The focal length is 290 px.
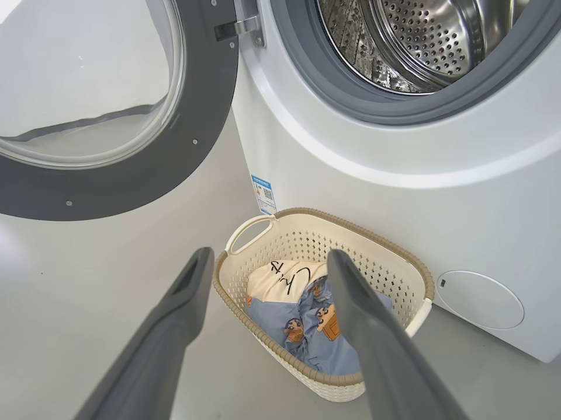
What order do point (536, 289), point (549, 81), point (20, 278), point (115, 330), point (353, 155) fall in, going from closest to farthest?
point (549, 81) < point (536, 289) < point (353, 155) < point (115, 330) < point (20, 278)

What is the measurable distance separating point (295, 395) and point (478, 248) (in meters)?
0.312

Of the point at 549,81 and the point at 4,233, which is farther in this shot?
the point at 4,233

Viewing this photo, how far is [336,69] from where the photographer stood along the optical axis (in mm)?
430

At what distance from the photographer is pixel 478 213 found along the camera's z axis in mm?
335

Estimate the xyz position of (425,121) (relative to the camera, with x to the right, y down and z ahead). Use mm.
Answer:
(163, -102, 340)

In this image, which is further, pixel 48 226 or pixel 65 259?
pixel 48 226

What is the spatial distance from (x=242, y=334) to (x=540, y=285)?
41.0 cm

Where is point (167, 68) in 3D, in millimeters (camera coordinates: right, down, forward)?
(-161, -203, 402)

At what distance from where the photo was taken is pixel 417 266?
401mm

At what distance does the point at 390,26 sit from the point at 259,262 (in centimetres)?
51.9

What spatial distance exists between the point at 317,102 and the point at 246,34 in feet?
0.492

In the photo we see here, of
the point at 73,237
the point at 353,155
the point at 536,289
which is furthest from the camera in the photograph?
the point at 73,237

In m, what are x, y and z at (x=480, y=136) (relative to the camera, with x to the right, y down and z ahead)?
(0.202, -0.075, 0.306)

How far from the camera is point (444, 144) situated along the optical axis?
33.6 centimetres

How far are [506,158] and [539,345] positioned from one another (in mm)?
254

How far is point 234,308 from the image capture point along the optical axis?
387 mm

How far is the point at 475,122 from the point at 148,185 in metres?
0.438

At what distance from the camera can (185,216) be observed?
0.779 meters

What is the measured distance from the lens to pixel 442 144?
1.108 ft

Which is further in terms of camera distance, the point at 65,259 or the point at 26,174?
the point at 65,259

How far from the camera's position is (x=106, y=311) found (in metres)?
0.574

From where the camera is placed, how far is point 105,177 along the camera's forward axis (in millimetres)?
408
